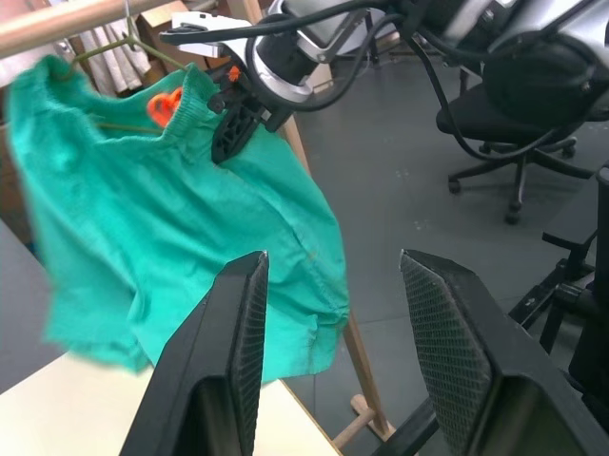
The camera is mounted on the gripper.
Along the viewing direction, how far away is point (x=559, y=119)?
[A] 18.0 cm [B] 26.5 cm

B

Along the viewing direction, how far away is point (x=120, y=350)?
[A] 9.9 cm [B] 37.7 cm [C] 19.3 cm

B

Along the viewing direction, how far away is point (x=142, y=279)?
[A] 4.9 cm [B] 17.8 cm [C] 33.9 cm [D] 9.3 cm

C

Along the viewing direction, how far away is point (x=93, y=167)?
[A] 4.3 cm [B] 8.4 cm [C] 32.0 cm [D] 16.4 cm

C

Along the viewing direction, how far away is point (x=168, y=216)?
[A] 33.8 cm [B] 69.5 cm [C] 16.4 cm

A

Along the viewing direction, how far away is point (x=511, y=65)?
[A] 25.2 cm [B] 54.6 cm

A

